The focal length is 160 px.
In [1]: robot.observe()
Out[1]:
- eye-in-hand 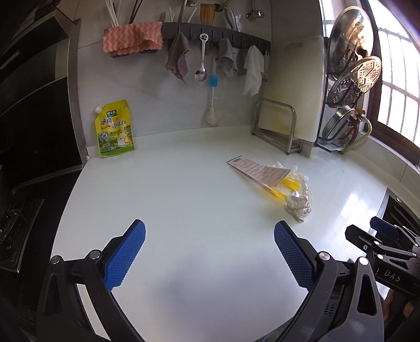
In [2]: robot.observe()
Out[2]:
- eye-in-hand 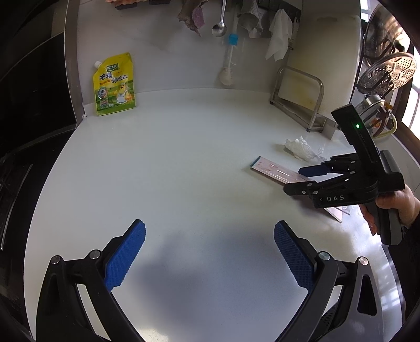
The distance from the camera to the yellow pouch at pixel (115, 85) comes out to 35 cm.
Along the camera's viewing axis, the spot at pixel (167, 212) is 18 cm out.
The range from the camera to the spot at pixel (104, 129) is 32 cm.
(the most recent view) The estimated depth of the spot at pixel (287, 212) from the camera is 20 cm.
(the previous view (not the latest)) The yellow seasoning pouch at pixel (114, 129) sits 44 cm from the camera.
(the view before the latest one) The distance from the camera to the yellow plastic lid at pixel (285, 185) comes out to 35 cm.
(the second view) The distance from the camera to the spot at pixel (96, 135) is 29 cm.
